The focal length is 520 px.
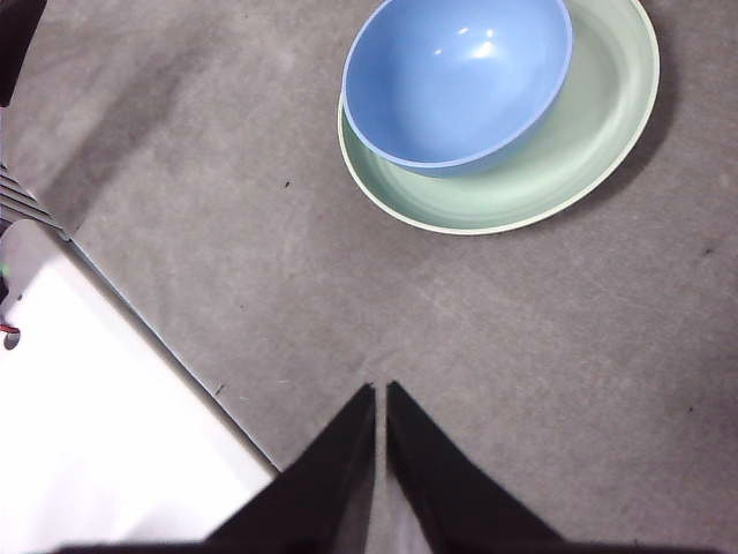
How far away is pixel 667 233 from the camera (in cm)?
28.8

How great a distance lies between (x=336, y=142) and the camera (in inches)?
15.37

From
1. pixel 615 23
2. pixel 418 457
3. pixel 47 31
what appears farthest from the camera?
pixel 47 31

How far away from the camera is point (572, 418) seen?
280mm

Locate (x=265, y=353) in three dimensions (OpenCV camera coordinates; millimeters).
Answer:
(-78, 54, 359)

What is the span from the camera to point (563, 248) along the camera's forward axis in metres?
0.306

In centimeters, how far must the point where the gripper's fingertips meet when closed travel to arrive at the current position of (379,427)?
20.2

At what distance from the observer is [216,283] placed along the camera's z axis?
39.2cm

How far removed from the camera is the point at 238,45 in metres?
0.457

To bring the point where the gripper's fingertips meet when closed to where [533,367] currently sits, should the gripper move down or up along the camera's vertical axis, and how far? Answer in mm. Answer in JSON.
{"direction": "down", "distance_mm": 22}

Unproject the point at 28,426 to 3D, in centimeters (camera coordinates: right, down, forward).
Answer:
(-27.8, 12.0, 41.4)

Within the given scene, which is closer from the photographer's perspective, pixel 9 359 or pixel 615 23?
pixel 615 23

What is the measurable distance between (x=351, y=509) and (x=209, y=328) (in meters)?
0.321

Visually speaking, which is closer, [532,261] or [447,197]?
[532,261]

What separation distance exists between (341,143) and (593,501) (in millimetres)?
260

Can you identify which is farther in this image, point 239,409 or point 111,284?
point 111,284

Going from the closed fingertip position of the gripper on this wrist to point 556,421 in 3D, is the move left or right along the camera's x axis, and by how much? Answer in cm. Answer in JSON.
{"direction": "right", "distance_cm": 9.5}

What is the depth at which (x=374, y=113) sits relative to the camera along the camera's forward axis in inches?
13.02

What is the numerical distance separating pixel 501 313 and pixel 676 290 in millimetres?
92

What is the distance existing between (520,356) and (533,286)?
41mm

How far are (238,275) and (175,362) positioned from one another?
0.258ft

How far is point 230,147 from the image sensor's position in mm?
426

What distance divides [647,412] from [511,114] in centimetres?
19.1

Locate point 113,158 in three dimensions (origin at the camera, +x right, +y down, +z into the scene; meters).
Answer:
(-0.239, -0.106, 0.473)

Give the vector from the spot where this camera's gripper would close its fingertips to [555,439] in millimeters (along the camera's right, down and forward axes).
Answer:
(94, 58, 157)

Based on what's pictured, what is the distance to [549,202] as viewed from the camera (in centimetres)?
30.8

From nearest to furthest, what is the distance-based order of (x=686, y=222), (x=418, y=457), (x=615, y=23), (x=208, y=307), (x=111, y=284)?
(x=418, y=457)
(x=686, y=222)
(x=615, y=23)
(x=208, y=307)
(x=111, y=284)
